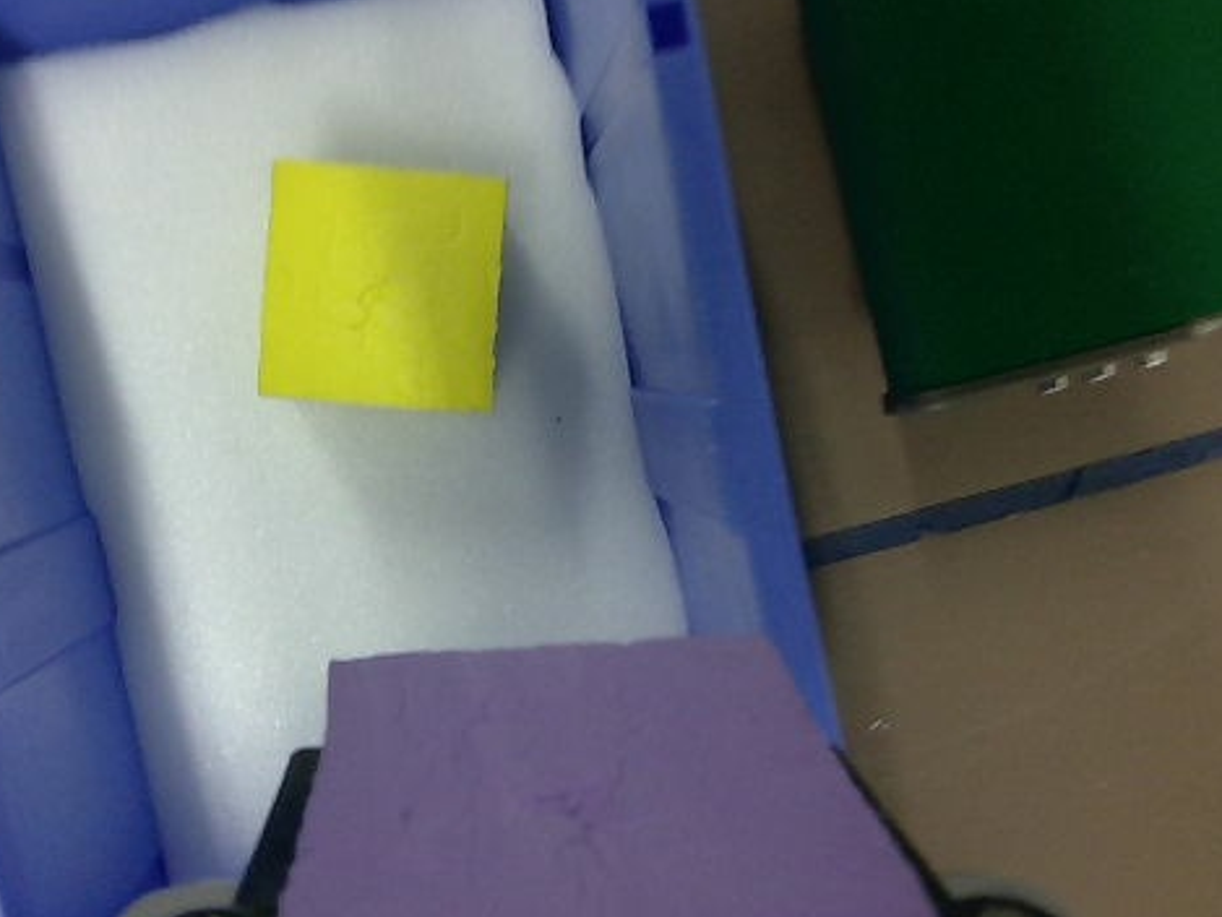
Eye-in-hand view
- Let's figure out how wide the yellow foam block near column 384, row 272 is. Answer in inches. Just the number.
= 2.4
